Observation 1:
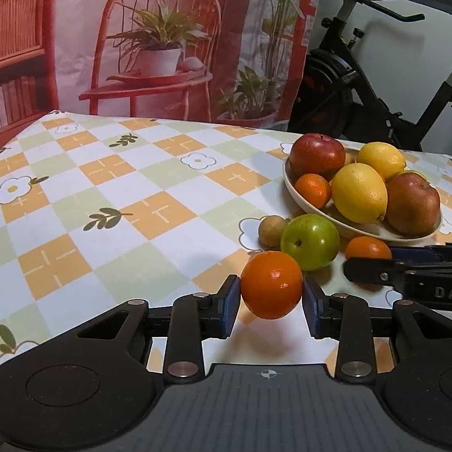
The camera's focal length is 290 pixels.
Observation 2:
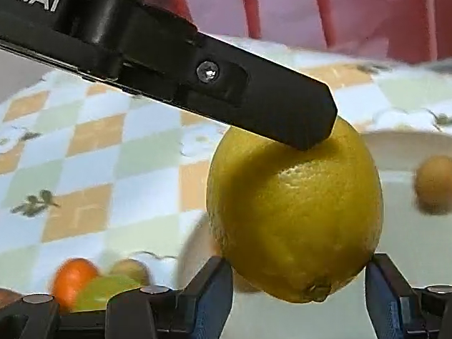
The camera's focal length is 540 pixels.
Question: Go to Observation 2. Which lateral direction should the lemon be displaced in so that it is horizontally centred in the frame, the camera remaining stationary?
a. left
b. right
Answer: a

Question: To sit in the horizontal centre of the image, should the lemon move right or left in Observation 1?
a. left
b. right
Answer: a

